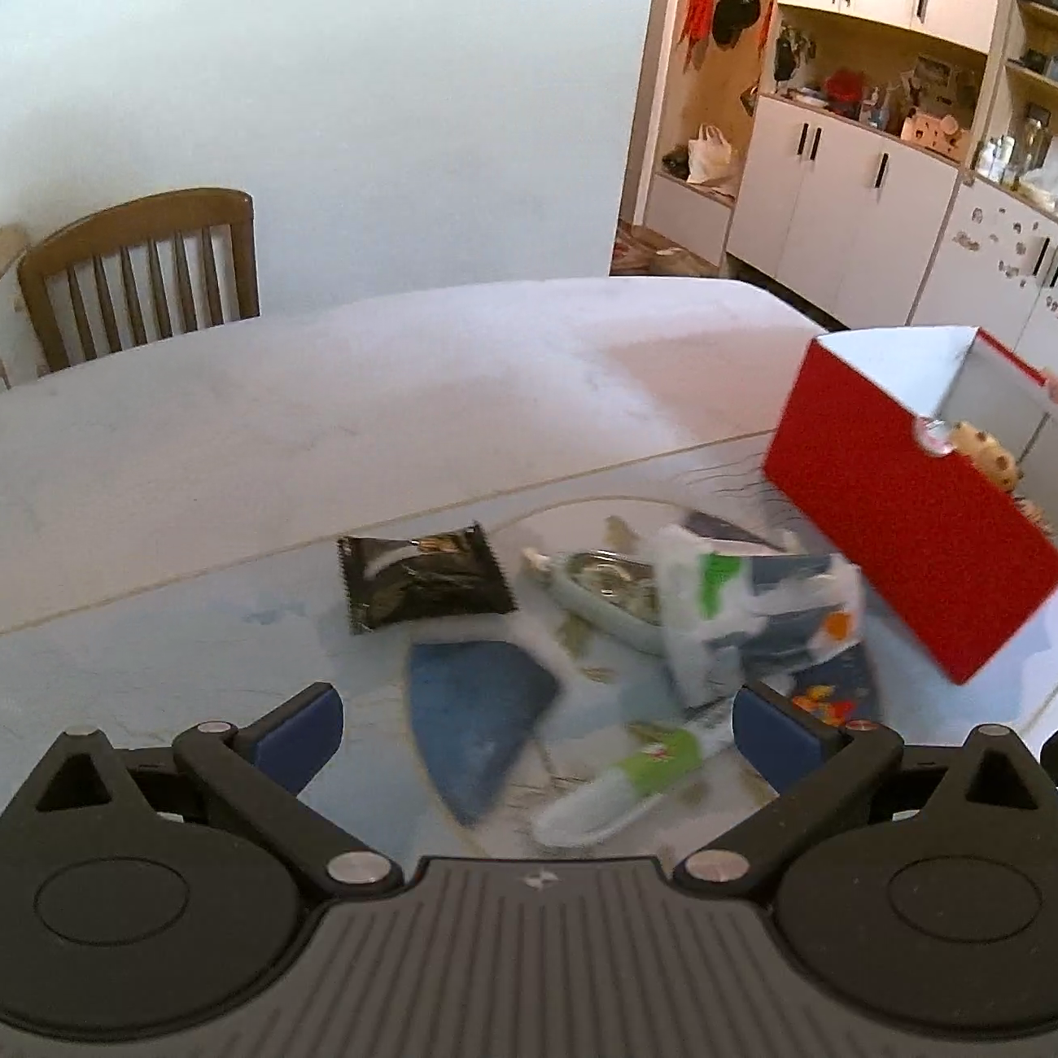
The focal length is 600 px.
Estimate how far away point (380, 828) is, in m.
0.214
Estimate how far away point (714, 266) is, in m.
2.633
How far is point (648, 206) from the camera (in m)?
2.887
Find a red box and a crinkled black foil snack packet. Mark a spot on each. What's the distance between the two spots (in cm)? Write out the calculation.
Red box: pixel (941, 541), depth ≈ 28.3 cm
Crinkled black foil snack packet: pixel (448, 574), depth ≈ 28.0 cm
Difference in the image plane ≈ 26.7 cm
Depth difference = 28.3 - 28.0 = 0.3 cm
Straight-line distance = √(difference in the image plane² + depth difference²) = √(26.7² + 0.3²) = 26.7 cm
